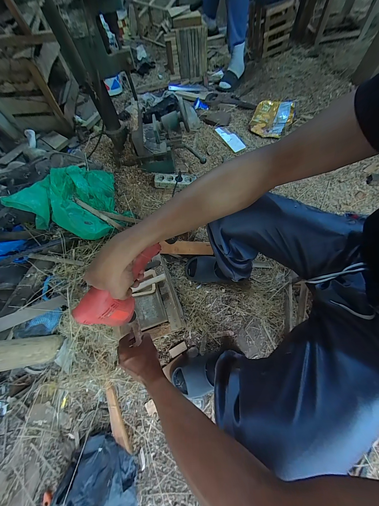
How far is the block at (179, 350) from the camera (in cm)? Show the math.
Opposite edges: (169, 355), (186, 344)
True size ≈ 7.0 cm
Size in the image = √((186 − 169)² + (355 − 344)²) = 20 px
Focal length ≈ 180 px
Distance = focal length × true size / size in the image = 180 × 7.0 / 20 = 63.0 cm
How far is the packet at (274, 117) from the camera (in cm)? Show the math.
Opposite edges: (250, 121), (293, 120)
True size ≈ 26.8 cm
Size in the image = √((293 − 250)² + (121 − 120)²) = 43 px
Distance = focal length × true size / size in the image = 180 × 26.8 / 43 = 112.2 cm
